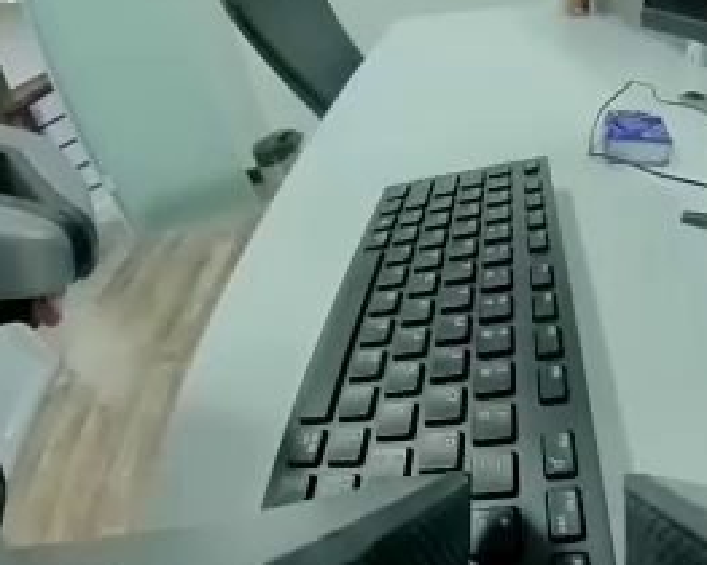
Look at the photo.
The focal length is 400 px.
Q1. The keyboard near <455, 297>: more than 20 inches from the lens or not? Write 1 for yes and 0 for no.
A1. 0

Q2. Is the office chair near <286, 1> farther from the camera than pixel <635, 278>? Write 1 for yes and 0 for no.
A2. 1

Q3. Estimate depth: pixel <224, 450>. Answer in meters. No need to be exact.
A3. The camera is 0.21 meters from pixel <224, 450>.

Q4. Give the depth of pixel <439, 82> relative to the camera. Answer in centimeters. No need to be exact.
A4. Its depth is about 57 centimeters.

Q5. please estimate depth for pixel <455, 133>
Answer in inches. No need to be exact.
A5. Estimated at 16 inches.

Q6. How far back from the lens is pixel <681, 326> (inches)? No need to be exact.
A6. That's 6 inches.

